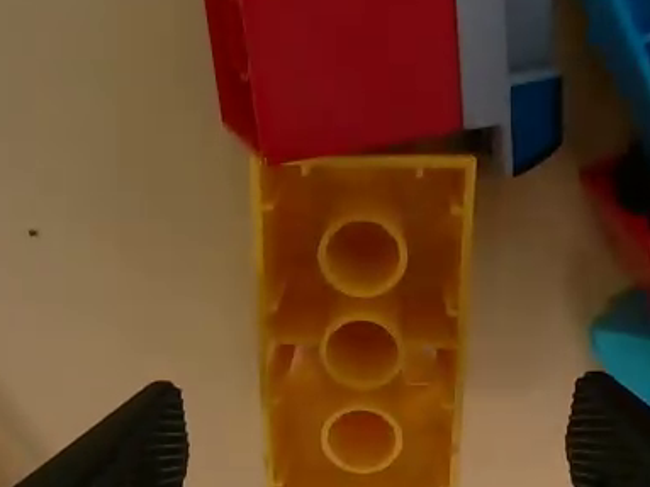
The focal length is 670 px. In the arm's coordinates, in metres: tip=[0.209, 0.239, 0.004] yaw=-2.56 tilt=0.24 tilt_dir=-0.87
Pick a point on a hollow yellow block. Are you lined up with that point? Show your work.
Hollow yellow block: at (362, 482)
Where the gripper would land: (381, 363)
Error right in the image: about -0.004 m
Error up in the image: about -0.026 m
Image right, in the arm's axes = (cos(yaw), sin(yaw)) = (cos(-2.56), sin(-2.56)) = (-0.836, -0.549)
Image up, in the arm's axes = (-sin(yaw), cos(yaw)) = (0.549, -0.836)
Move = error right * image right + error up * image up = -0.004 * (-0.836, -0.549) + (-0.026) * (0.549, -0.836) = (-0.011, 0.024) m
Target = tip + move = (0.209, 0.239) + (-0.011, 0.024) = (0.198, 0.263) m
Length of the move = sqrt((-0.011)^2 + 0.024^2) = 0.026 m
Lined up (within 0.02 m)? 0.026 >= 0.02, so no
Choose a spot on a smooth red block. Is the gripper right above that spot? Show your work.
Smooth red block: at (348, 24)
Where the gripper would land: (381, 363)
Error right in the image: about -0.004 m
Error up in the image: about 0.054 m
Image right, in the arm's axes = (cos(yaw), sin(yaw)) = (cos(-2.56), sin(-2.56)) = (-0.836, -0.549)
Image up, in the arm's axes = (-sin(yaw), cos(yaw)) = (0.549, -0.836)
Move = error right * image right + error up * image up = -0.004 * (-0.836, -0.549) + 0.054 * (0.549, -0.836) = (0.033, -0.043) m
Target = tip + move = (0.209, 0.239) + (0.033, -0.043) = (0.242, 0.196) m
Length of the move = sqrt(0.033^2 + (-0.043)^2) = 0.054 m
Lined up (within 0.02 m)? 0.054 >= 0.02, so no
